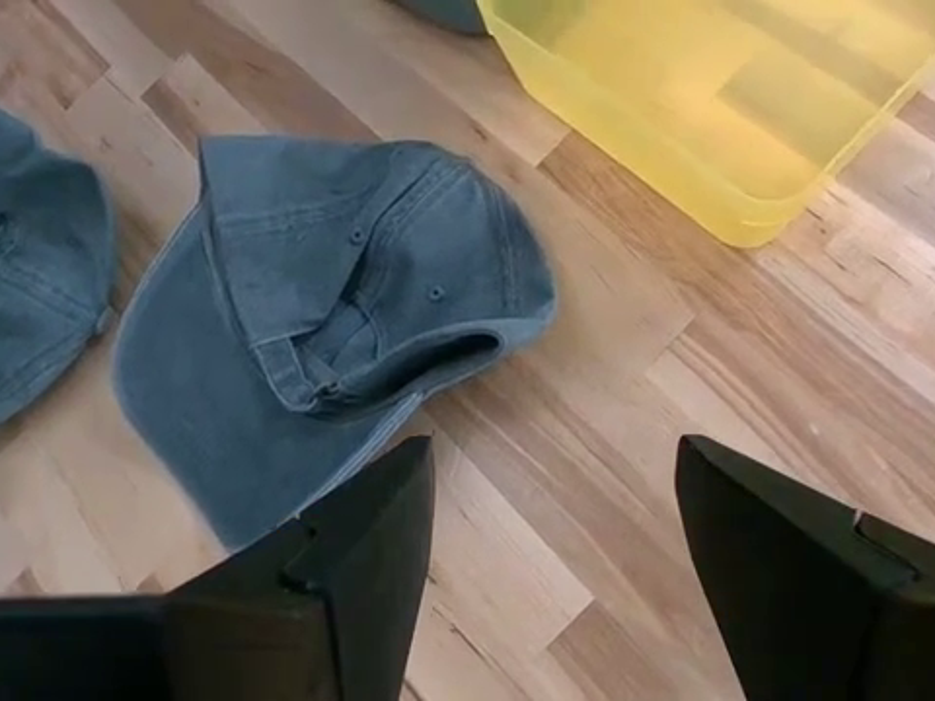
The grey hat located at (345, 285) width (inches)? 8.9 inches.
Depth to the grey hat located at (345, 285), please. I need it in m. 0.335 meters.
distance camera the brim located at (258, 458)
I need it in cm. 32.4 centimeters.
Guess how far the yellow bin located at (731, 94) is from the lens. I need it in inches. 13.0 inches.
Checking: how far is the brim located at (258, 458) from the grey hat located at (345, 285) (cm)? 10.1 centimeters.
